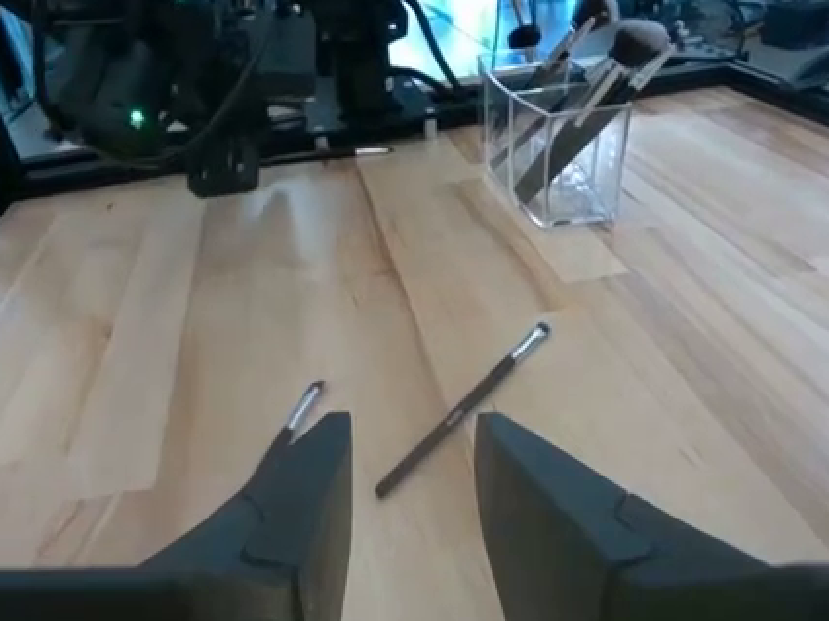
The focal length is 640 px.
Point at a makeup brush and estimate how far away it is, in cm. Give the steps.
Pixel: (644, 47)
Edges: (517, 195), (658, 26)
Apparent size = √((658 - 517)² + (195 - 26)²) = 220 px
True size ≈ 13.8 cm
Distance = focal length · true size / apparent size = 640 · 13.8 / 220 = 40.1 cm
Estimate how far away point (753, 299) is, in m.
0.341
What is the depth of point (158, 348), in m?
0.374
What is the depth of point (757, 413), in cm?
27.6
